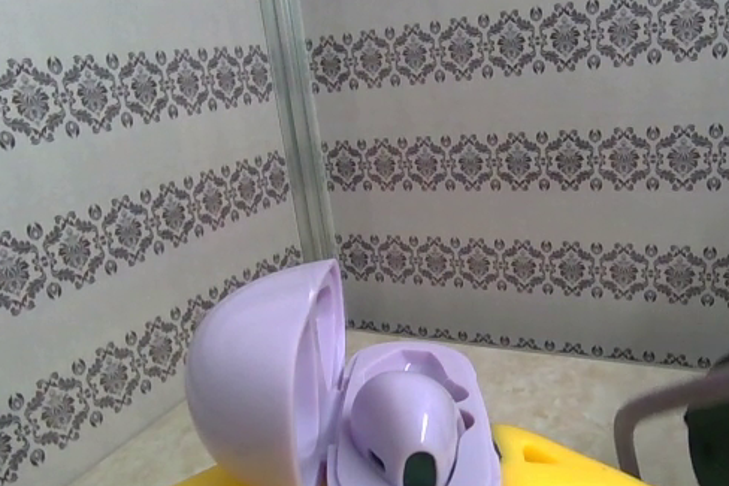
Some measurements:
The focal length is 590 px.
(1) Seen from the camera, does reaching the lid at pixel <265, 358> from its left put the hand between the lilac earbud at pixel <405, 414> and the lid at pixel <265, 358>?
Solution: no
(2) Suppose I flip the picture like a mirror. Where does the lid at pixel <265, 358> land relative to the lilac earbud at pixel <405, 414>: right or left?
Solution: right
